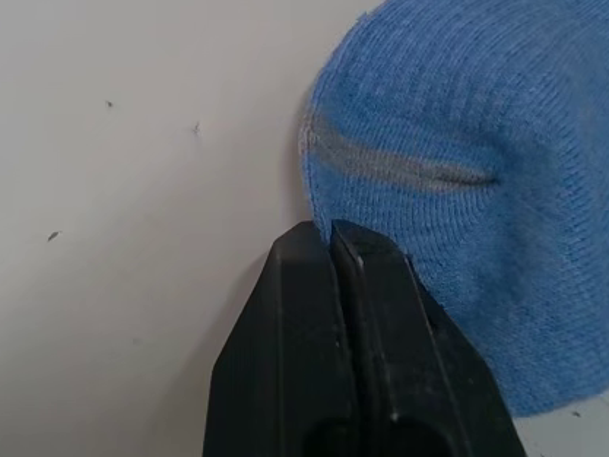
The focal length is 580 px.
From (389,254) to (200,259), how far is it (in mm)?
35

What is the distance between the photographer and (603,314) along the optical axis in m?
0.10

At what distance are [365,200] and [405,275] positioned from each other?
0.073 ft

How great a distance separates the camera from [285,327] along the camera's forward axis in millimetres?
67

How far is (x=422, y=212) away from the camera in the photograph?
98 millimetres

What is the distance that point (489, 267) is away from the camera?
98 millimetres

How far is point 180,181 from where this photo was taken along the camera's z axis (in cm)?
10.0

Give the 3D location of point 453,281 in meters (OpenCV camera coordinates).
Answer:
(0.024, 0.008, 0.097)

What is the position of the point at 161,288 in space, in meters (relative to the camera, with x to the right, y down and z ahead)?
(-0.024, 0.010, 0.095)

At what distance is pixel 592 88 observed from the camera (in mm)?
111

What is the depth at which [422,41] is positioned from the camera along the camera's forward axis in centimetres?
9.9

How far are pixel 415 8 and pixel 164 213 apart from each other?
58mm

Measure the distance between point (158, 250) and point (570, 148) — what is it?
2.77 inches

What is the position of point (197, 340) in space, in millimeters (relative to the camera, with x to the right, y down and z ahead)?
(-18, 18, 96)

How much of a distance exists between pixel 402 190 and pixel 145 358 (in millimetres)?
50

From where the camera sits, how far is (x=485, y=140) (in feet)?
0.33

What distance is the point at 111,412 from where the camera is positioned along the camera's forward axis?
8.9 cm

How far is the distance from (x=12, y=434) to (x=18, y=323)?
0.053ft
